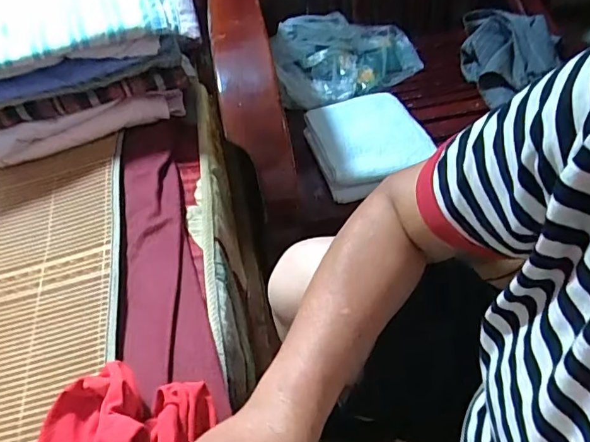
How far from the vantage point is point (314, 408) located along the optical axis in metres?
0.345

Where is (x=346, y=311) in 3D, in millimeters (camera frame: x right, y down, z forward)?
(40, 71, 392)

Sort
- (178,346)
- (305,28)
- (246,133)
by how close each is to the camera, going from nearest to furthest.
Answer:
(178,346) → (246,133) → (305,28)

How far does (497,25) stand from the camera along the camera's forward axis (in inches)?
31.65

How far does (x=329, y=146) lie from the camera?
2.404 ft

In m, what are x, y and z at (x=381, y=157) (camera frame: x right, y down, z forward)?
(0.125, -0.092, 0.729)

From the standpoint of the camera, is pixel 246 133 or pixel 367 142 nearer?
pixel 246 133

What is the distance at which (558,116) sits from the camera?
0.277 m

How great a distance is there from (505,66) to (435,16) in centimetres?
25.4

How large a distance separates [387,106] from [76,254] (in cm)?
49.4

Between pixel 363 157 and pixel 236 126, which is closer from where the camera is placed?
pixel 236 126

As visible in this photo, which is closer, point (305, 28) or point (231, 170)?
point (231, 170)

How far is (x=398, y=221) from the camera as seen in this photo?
0.430 m

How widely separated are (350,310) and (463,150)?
0.147 meters

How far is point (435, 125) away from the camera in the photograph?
800 millimetres

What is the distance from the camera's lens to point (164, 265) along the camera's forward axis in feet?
1.804

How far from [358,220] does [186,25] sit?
512mm

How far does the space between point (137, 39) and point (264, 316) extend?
38.4 cm

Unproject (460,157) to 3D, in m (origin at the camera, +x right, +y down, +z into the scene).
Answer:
(0.120, -0.046, 0.364)

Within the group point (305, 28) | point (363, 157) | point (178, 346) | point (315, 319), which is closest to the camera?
point (315, 319)

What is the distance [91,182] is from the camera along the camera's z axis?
621 mm

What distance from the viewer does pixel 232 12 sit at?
67.0cm

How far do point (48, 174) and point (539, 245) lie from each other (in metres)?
0.587
